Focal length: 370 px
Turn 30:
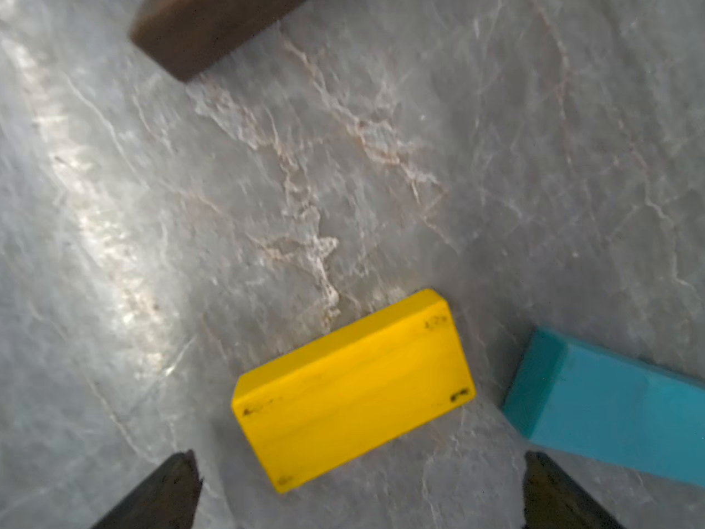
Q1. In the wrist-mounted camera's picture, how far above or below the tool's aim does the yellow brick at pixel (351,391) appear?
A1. 1.9 centimeters up.

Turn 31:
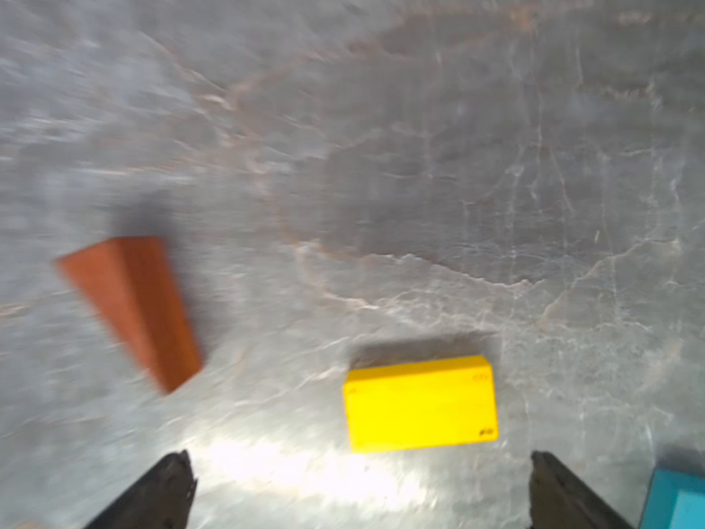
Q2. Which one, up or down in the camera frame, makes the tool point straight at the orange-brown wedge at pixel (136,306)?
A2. Up.

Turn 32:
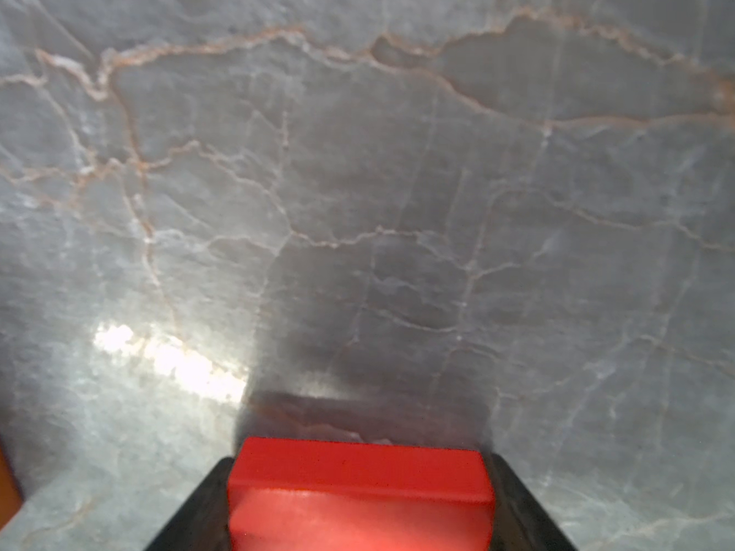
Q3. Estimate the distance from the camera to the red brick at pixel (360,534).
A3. 8.2 centimeters.

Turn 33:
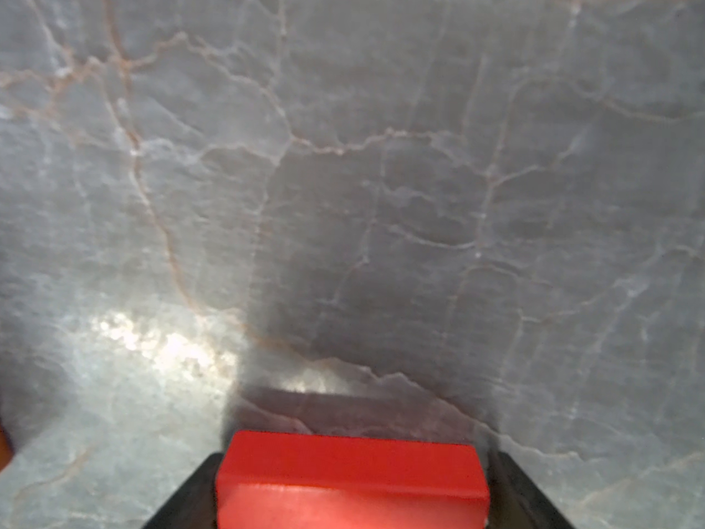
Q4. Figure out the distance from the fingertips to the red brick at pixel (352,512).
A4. 1.6 centimeters.

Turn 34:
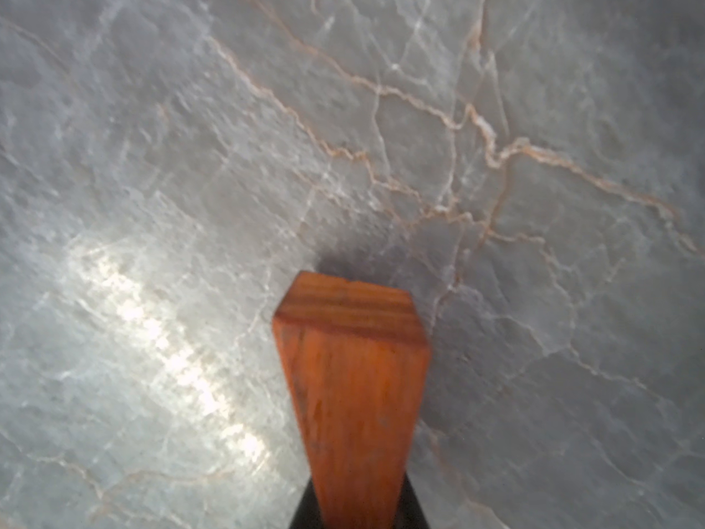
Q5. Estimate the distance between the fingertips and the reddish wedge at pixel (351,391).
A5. 4.7 centimeters.

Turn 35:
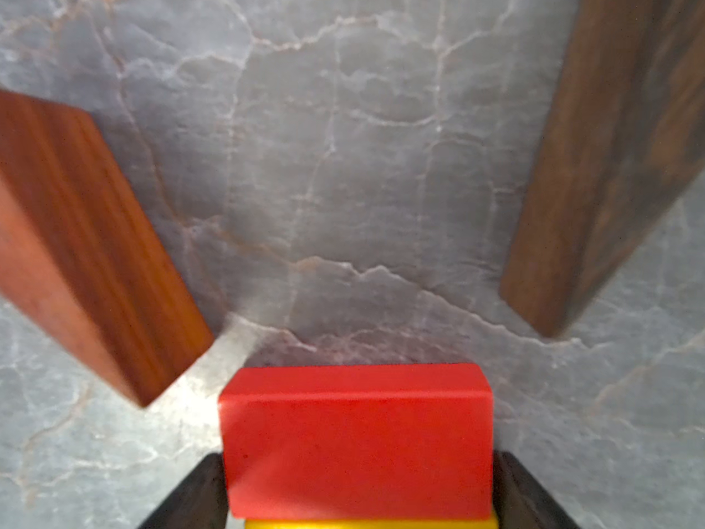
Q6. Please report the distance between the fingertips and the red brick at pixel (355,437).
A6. 2.2 centimeters.

